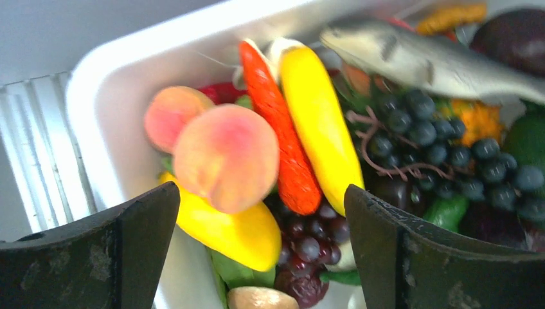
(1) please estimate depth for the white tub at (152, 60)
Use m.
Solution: 0.19 m
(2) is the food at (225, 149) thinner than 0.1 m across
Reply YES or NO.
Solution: YES
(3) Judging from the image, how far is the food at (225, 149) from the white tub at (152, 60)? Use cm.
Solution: 8 cm
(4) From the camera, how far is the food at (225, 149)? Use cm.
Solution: 17 cm
